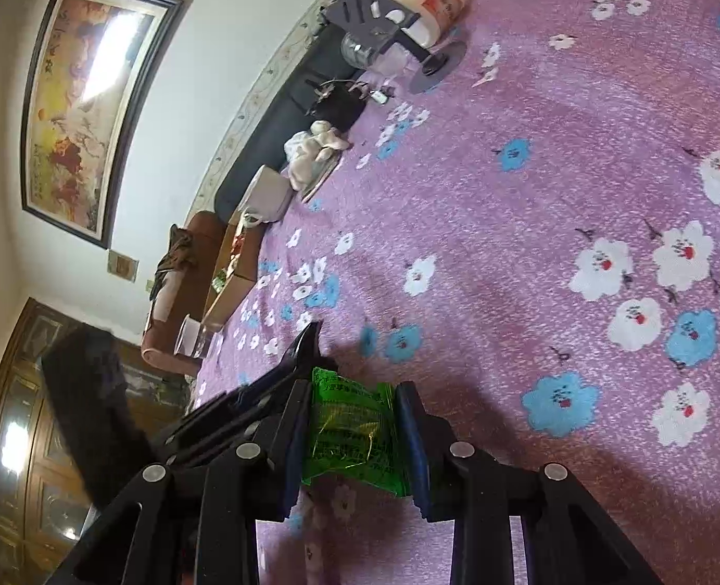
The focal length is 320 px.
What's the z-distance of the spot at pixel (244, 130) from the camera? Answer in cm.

148.7 centimetres

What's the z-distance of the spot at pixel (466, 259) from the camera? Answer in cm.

15.0 centimetres

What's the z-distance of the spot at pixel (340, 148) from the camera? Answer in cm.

35.3 centimetres

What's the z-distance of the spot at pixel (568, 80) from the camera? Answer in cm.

11.9 centimetres

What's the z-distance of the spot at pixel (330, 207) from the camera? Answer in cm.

32.5 centimetres

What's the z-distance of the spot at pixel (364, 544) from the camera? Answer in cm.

12.3 centimetres

